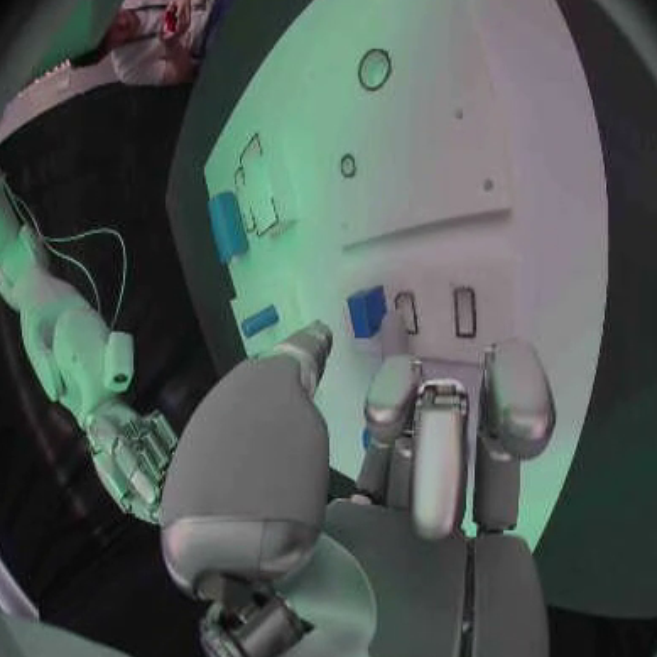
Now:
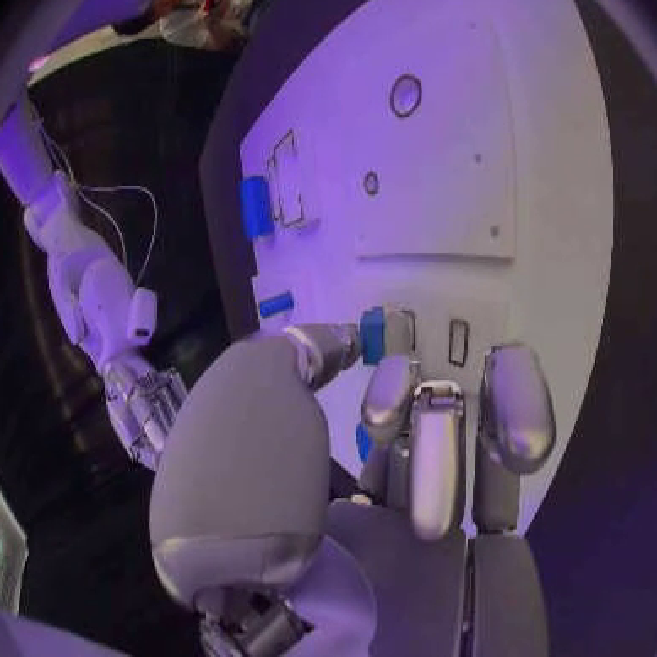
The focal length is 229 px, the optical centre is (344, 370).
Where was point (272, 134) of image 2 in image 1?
[237, 144]
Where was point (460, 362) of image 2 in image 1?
[469, 333]
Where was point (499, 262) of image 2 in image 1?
[496, 216]
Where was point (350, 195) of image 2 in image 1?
[327, 184]
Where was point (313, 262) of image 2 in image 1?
[294, 267]
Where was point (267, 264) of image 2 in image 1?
[245, 282]
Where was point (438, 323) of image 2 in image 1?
[439, 298]
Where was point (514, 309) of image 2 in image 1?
[518, 264]
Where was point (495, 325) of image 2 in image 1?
[502, 284]
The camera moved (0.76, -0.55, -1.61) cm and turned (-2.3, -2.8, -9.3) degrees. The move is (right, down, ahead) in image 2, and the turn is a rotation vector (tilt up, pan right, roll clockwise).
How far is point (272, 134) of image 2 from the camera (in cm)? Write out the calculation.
Match in image 1: (237, 144)
Lens distortion: too large to triangulate
Estimated depth ~ 19.7 cm
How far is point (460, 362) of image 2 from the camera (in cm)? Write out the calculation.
Match in image 1: (469, 333)
Lens distortion: too large to triangulate
Estimated depth ~ 13.2 cm
